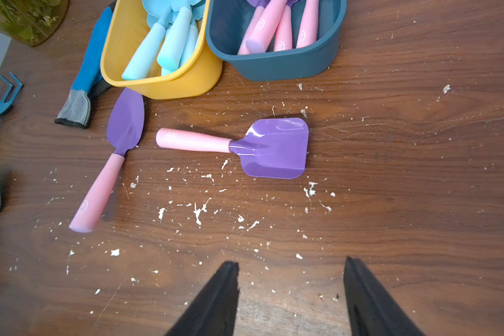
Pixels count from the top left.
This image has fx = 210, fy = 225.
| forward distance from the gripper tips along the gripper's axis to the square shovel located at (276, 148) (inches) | 6.8 |
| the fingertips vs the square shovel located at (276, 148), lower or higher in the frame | lower |
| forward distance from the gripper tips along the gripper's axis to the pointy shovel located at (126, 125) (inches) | 10.5 |
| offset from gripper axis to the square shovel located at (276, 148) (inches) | left 0.4 and down 1.1 |
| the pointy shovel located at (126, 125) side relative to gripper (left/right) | left |
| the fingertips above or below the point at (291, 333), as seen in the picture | above |
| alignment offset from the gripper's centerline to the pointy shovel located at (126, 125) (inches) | left 10.2 and down 1.3 |
